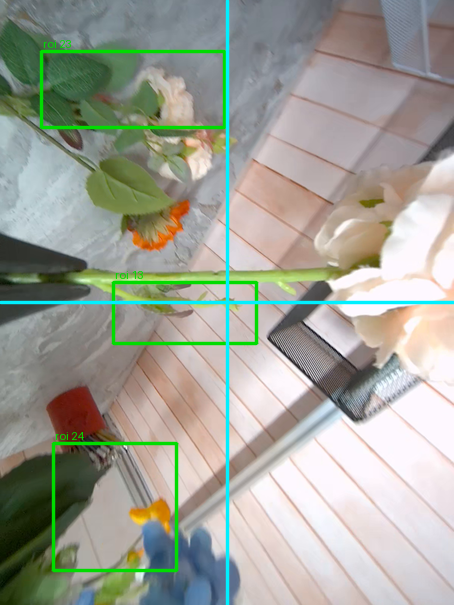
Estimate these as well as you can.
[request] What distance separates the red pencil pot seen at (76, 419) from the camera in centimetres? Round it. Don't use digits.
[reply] fifty-nine centimetres
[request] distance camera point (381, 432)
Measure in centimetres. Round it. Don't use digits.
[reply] forty-three centimetres
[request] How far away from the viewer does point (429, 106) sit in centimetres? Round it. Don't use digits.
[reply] thirty-three centimetres
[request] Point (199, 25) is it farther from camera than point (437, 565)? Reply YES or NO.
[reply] NO
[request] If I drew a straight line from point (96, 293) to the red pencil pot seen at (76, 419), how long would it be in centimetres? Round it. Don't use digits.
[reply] thirty-two centimetres
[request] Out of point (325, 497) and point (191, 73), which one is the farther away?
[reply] point (325, 497)
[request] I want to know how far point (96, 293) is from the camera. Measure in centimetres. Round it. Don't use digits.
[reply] forty-five centimetres
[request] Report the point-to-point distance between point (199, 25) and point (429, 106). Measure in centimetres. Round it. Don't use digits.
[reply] thirty centimetres
